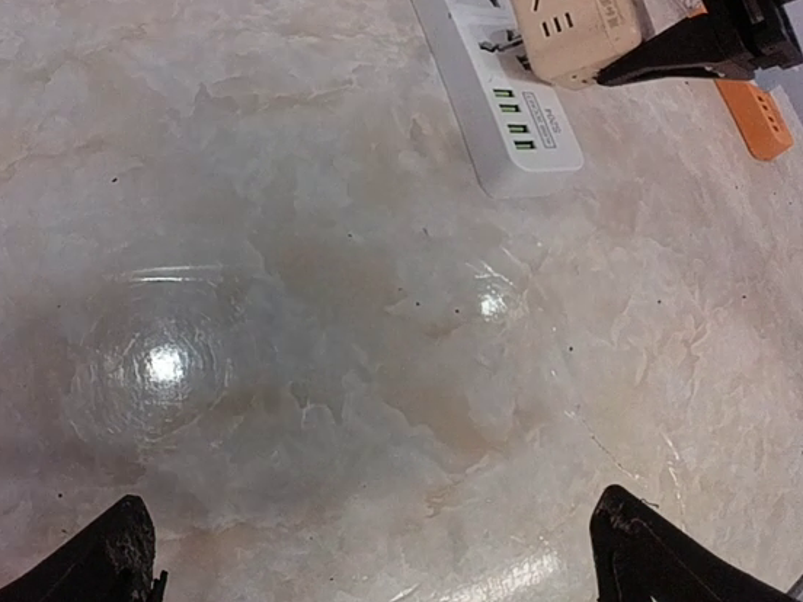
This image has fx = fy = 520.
The off-center distance of the white power strip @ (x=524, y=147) from the gripper centerline is 0.08 meters right.
The gripper's remaining advance to be level with the white power strip is 0.17 meters.
